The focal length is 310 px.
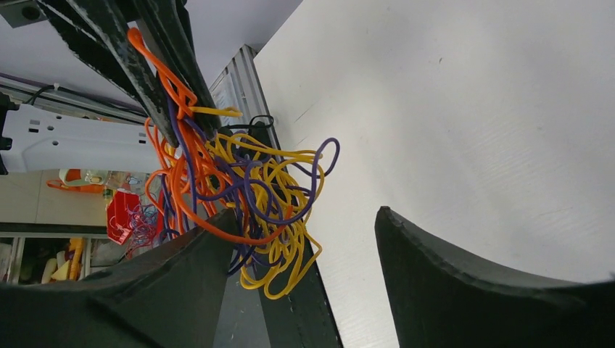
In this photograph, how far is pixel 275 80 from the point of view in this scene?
58.4 cm

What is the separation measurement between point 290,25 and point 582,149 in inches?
19.34

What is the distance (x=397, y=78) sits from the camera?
1.335 ft

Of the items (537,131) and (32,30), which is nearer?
(537,131)

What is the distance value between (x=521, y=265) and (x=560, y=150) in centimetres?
11.0

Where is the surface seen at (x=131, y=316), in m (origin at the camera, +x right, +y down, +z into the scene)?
(-0.035, 0.028, 0.062)

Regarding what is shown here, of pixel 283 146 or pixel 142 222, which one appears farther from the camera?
pixel 142 222

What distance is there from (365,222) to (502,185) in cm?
16.0

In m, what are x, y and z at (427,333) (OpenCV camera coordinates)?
(0.033, 0.044, 0.087)

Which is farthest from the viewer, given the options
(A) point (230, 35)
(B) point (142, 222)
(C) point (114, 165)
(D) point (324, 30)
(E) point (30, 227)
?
(E) point (30, 227)

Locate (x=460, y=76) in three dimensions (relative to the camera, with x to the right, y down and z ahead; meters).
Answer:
(0.173, -0.113, 0.352)

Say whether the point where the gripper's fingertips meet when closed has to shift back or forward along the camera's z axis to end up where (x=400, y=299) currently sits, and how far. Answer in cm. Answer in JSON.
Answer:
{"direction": "back", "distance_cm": 3.8}

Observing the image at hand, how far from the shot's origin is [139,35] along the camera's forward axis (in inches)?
4.14

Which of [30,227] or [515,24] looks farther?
[30,227]

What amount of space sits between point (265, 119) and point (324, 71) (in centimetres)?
14.5

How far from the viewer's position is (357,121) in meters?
0.438

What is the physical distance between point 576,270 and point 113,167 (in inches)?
19.67

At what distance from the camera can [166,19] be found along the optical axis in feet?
0.353

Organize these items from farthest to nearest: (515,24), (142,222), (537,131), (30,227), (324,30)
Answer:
(30,227), (142,222), (324,30), (515,24), (537,131)

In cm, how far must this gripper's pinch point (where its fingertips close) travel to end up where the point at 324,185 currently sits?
31.0

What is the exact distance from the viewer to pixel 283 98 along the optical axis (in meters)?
0.556

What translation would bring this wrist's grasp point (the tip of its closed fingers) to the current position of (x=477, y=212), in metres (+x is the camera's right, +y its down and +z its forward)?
(0.173, 0.019, 0.167)

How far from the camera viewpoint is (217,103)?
0.713 metres

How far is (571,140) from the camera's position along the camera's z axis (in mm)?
276

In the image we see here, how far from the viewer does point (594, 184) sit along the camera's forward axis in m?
0.261

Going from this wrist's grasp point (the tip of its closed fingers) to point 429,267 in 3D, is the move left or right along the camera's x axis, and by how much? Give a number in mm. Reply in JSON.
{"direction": "right", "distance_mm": 34}

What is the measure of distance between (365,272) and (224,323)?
0.316 m
